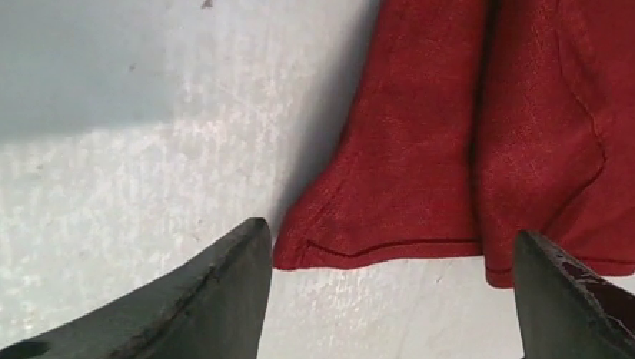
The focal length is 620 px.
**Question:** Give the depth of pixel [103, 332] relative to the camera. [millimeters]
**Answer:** Roughly 88 millimeters.

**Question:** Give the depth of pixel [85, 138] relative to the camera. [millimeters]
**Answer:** Roughly 154 millimeters.

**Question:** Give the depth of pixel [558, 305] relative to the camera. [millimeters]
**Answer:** Roughly 101 millimeters.

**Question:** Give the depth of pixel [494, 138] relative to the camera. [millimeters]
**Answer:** Roughly 221 millimeters.

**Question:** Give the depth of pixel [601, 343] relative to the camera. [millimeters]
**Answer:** Roughly 80 millimeters.

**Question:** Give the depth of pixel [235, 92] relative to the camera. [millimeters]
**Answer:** Roughly 167 millimeters.

